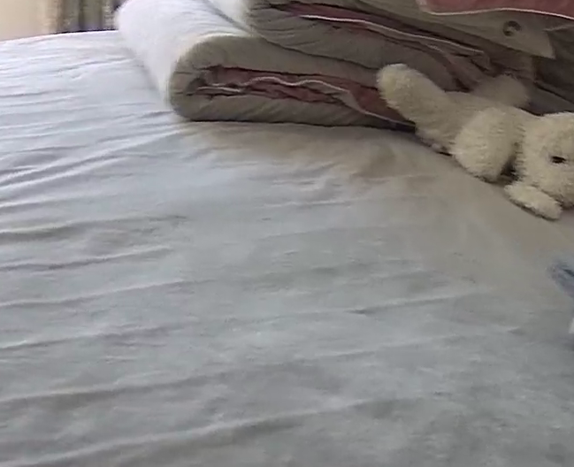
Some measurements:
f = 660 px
**Question:** How far off is the surface at <246, 283> from whoever took this picture? A rough figure will do. Tell me briefly.
**Answer:** The distance between the lens and the surface at <246, 283> is 525mm.

**Question:** How far off is the surface at <304, 353> from whoever took this picture? A rough figure will do. Tell me briefly.
**Answer:** The distance between the lens and the surface at <304, 353> is 448mm.

**Question:** How far off is the surface at <181, 331> from whoever took this picture? A rough figure will do. Tell me briefly.
**Answer:** The distance between the lens and the surface at <181, 331> is 449mm.

**Question:** How far off is the surface at <49, 204> from whoever took this picture? A rough figure will do. Tell me briefly.
**Answer:** The distance between the lens and the surface at <49, 204> is 617mm.

**Question:** How far off is the surface at <344, 313> from whoever took this picture? A rough figure will do. Tell me briefly.
**Answer:** The distance between the lens and the surface at <344, 313> is 503mm.

**Question:** How far off is the surface at <261, 214> from whoever took this picture? A rough figure will do. Tell me briefly.
**Answer:** The distance between the lens and the surface at <261, 214> is 640mm.

**Question:** The surface at <69, 394> is how far from the surface at <246, 283>? A rough figure will do. Tell me briefly.
**Answer:** Between the surface at <246, 283> and the surface at <69, 394>, the distance is 190mm.

**Question:** Checking: how far is the surface at <69, 394> from my camera right now? A rough figure will do. Tell me briefly.
**Answer:** From the viewpoint of this photo, the surface at <69, 394> is 371mm away.

